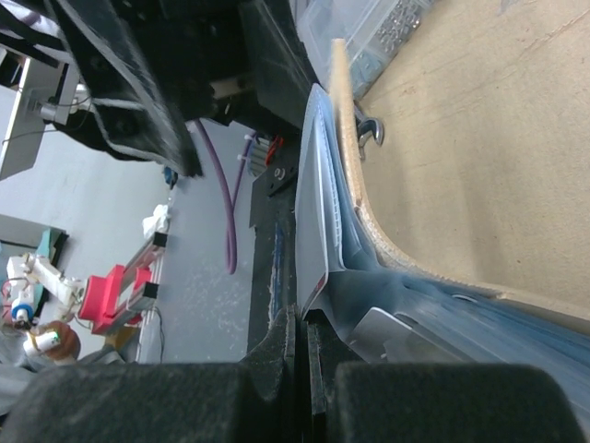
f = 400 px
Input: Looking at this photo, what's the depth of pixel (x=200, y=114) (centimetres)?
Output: 22.6 cm.
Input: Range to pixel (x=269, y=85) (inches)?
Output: 7.9 in.
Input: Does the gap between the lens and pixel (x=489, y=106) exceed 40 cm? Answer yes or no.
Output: No.
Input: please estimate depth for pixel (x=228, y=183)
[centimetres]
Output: 60.3 cm.
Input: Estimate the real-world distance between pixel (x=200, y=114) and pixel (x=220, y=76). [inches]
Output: 1.0 in.
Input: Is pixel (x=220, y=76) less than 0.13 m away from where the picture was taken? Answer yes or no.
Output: No.
